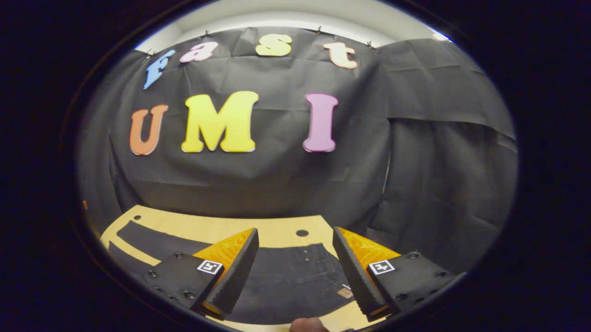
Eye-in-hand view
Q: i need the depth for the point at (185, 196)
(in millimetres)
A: It's 552 millimetres away.
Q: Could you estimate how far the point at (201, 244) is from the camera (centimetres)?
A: The point at (201, 244) sits about 37.1 centimetres away.
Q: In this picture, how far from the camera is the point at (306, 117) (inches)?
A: 24.3 inches, roughly.
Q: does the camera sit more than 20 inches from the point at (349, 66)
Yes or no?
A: Yes
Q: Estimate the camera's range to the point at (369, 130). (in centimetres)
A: Estimated at 71.3 centimetres.
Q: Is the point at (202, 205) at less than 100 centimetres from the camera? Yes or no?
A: Yes
